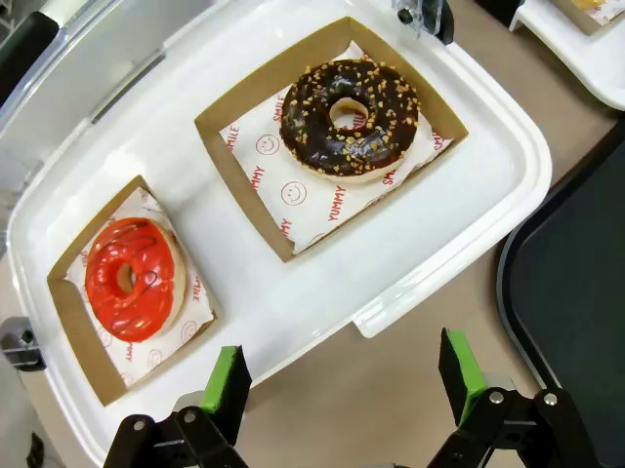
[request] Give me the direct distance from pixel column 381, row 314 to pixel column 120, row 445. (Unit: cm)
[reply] Approx. 16.4 centimetres
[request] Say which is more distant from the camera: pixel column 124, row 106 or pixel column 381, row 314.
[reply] Pixel column 124, row 106
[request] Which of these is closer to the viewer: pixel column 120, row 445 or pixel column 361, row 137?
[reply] Pixel column 120, row 445
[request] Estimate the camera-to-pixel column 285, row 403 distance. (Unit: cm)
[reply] Approx. 23.6 centimetres
